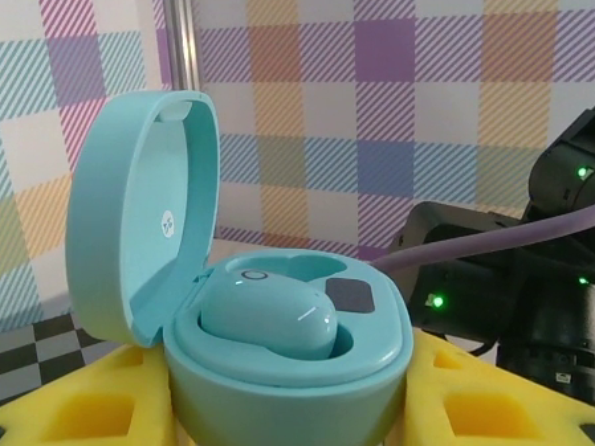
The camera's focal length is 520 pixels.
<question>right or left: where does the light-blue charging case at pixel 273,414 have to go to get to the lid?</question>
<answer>left</answer>
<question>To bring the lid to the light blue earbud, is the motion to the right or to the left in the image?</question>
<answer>right</answer>
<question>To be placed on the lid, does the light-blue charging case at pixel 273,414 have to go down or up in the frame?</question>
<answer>up</answer>
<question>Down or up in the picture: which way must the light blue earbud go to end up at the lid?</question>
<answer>up</answer>
